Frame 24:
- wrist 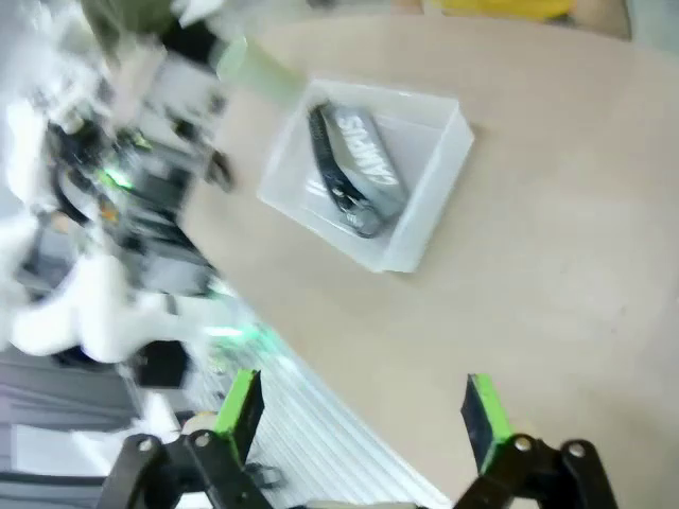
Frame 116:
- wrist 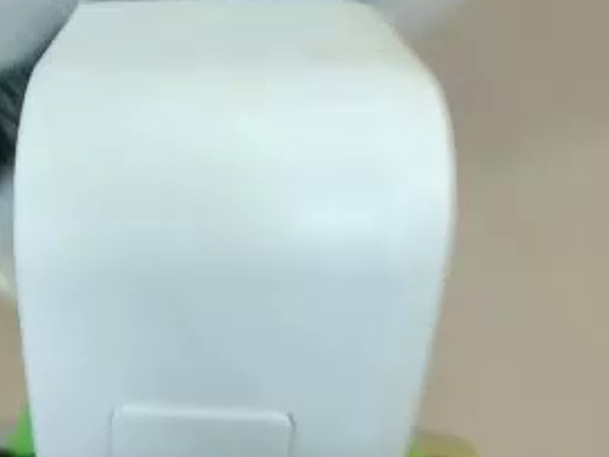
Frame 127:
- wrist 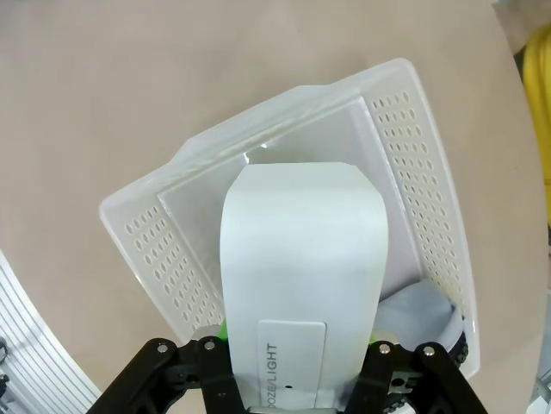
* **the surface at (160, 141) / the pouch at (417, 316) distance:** 9.9 inches
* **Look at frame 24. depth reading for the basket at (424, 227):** 17.2 inches
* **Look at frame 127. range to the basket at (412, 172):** 8.6 inches
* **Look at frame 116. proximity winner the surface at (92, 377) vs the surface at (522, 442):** the surface at (92, 377)
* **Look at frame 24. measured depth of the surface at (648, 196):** 11.4 inches
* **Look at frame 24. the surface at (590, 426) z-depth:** 11.5 inches
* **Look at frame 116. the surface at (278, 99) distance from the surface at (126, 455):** 1.7 inches
